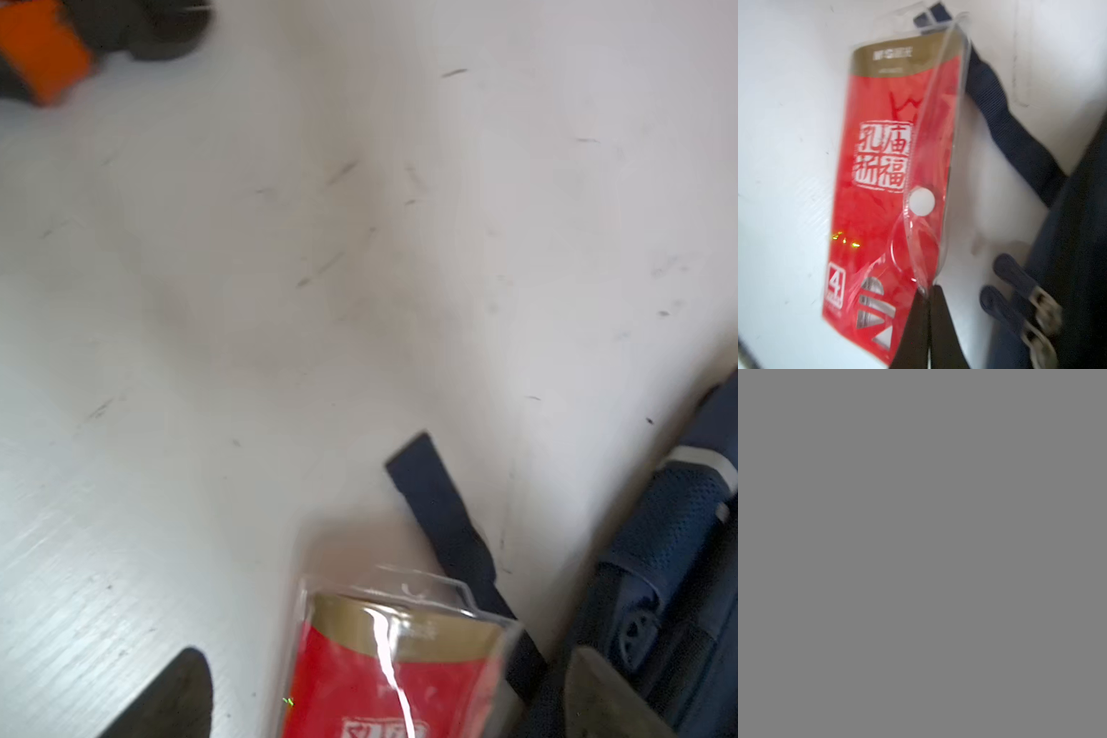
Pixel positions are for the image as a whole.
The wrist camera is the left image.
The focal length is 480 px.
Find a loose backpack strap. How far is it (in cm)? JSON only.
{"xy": [441, 513], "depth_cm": 22.7}
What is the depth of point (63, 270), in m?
0.148
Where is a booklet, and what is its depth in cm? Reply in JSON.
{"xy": [375, 721], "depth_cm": 17.5}
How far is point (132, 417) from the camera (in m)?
0.162
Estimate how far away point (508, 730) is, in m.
0.270
